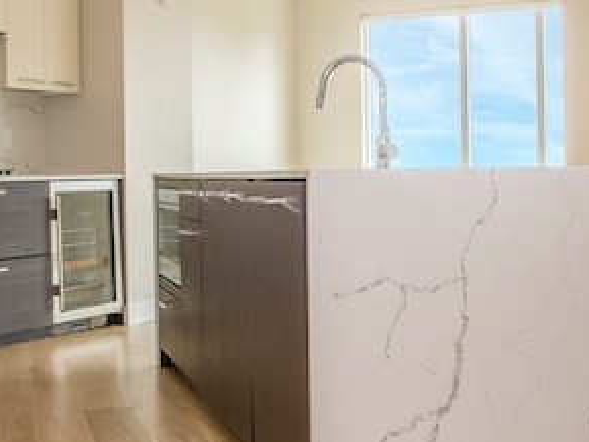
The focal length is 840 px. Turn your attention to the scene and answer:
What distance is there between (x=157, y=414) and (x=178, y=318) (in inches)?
16.2

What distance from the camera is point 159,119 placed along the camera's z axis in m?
4.80

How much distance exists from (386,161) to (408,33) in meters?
4.97

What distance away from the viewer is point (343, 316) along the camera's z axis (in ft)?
5.53

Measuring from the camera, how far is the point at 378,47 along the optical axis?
23.3ft

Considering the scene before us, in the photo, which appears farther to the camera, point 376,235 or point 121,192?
point 121,192

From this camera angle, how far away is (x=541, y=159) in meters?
6.51

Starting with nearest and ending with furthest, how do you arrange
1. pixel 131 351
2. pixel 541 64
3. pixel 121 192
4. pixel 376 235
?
pixel 376 235 < pixel 131 351 < pixel 121 192 < pixel 541 64

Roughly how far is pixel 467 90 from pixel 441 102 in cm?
28

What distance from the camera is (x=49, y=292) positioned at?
4224 mm

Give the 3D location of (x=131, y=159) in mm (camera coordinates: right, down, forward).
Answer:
(-887, -338, 4624)

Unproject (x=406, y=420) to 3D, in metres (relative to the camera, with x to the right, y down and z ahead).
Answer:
(0.23, 0.41, 1.73)

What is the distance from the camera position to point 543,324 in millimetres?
1791

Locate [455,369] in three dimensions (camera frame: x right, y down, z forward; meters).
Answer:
(0.34, 0.31, 1.75)

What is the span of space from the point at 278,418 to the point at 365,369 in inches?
14.1

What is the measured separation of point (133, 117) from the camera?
15.2ft

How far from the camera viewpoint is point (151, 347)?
157 inches

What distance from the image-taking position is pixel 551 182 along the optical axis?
1.78 meters

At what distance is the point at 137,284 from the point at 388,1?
11.5ft

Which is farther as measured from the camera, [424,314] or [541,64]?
[541,64]

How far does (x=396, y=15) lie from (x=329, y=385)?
5663mm

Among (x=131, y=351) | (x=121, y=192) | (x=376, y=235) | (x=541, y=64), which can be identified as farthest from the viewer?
(x=541, y=64)

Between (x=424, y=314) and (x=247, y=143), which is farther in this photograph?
(x=247, y=143)
